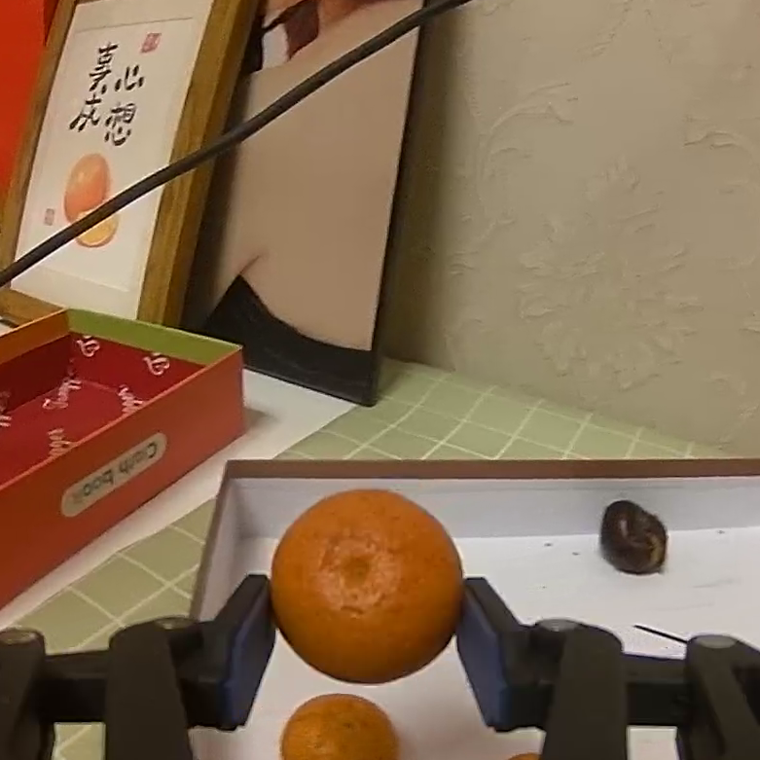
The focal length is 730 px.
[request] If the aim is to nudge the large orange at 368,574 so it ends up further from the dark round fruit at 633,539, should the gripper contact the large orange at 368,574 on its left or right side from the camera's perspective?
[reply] right
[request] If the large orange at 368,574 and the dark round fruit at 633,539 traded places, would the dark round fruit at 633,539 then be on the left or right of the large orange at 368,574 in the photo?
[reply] left
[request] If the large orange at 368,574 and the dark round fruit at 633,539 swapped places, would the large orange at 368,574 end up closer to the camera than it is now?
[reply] no
